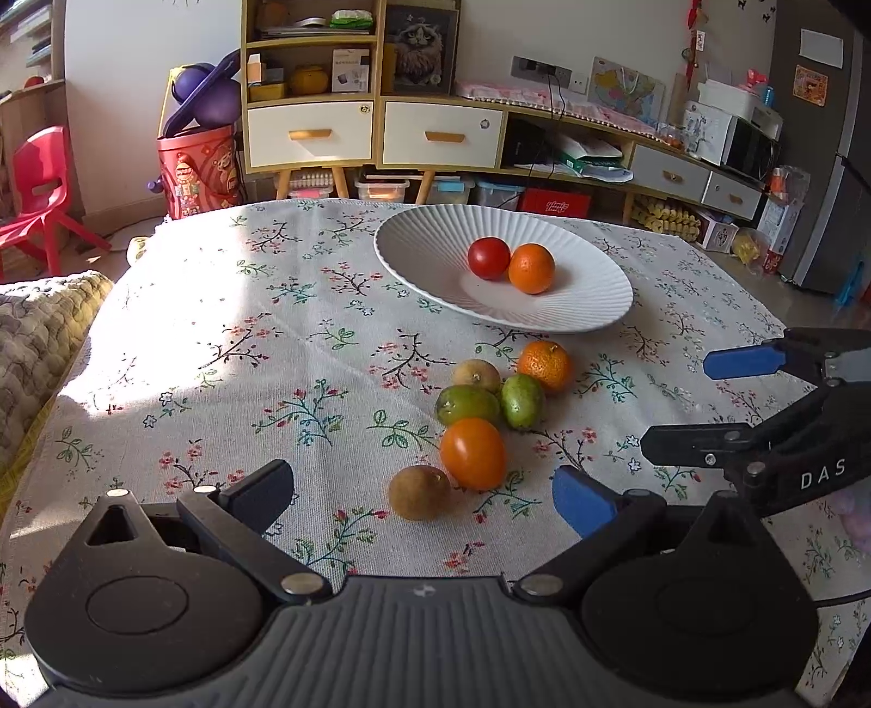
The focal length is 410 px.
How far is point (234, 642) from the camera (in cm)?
4.3
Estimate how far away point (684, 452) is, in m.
0.14
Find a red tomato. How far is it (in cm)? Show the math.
Location: (489, 257)
Opposite edges: (467, 258), (510, 258)
Size in pixels = 510 - 467 = 43 px
Actual size ≈ 3.6 cm
Distance from the camera = focal length · actual size / size in pixels = 410 · 3.6 / 43 = 34.3 cm
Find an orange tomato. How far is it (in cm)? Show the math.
Location: (472, 453)
Opposite edges: (473, 416), (473, 490)
Size in pixels = 490 - 416 = 74 px
Actual size ≈ 3.6 cm
Distance from the camera = focal length · actual size / size in pixels = 410 · 3.6 / 74 = 19.9 cm
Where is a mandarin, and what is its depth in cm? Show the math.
Location: (545, 366)
Opposite edges: (523, 349), (572, 379)
Size in pixels = √((572 - 523)² + (379 - 349)²) = 57 px
Actual size ≈ 3.6 cm
Distance from the camera = focal length · actual size / size in pixels = 410 · 3.6 / 57 = 25.9 cm
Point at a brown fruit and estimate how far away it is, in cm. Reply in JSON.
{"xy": [419, 492], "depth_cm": 17.1}
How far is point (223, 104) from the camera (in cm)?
87.4
